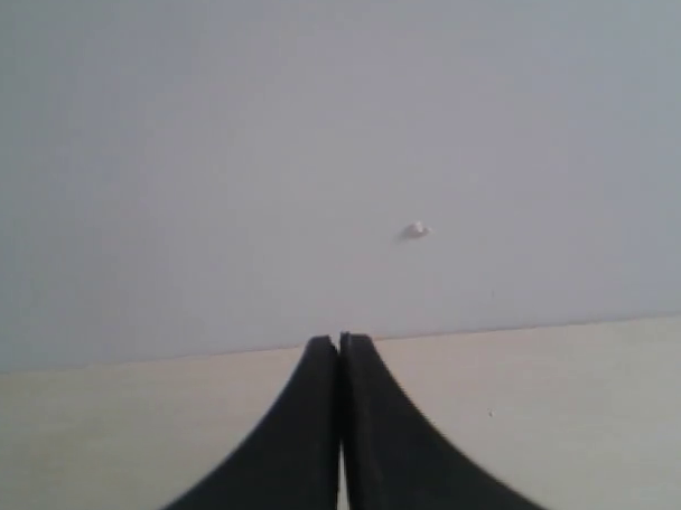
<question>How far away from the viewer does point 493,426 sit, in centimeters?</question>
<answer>Somewhere near 51 cm.</answer>
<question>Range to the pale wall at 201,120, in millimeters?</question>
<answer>It's about 488 mm away.</answer>
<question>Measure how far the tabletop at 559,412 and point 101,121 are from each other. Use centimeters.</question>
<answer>Roughly 49 cm.</answer>
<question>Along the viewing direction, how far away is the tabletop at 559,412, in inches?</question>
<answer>The tabletop at 559,412 sits about 21 in away.</answer>
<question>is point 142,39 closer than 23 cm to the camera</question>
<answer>Nope.</answer>
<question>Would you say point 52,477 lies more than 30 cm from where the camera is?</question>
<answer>Yep.</answer>
